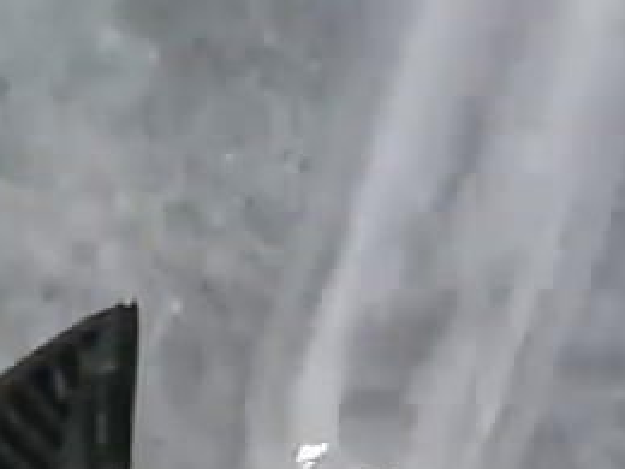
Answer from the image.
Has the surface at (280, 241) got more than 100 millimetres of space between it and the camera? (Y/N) Y.
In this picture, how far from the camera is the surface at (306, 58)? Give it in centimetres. 18.5 centimetres.
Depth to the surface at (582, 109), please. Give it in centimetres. 18.2 centimetres.
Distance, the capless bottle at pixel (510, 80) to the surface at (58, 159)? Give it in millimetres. 80 millimetres.
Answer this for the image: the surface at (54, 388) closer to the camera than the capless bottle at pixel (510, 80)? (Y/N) Y.
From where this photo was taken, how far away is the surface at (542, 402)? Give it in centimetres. 18.8 centimetres.
